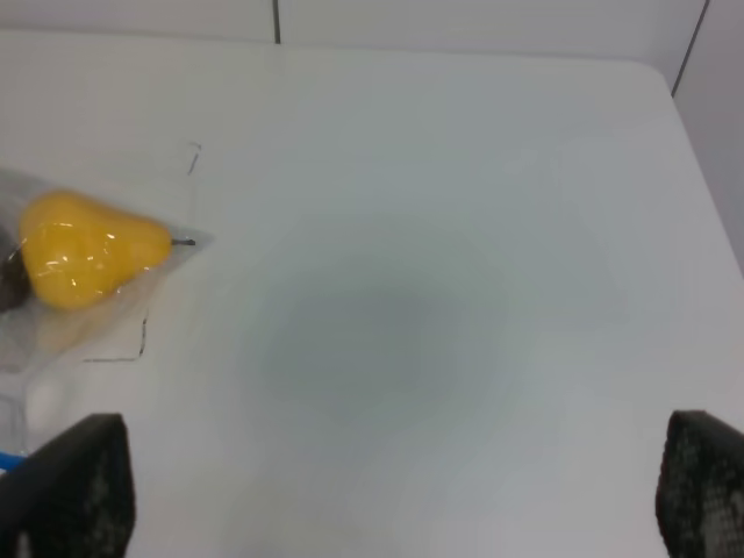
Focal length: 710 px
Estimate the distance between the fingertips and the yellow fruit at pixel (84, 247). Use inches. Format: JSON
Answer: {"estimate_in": 14.9}
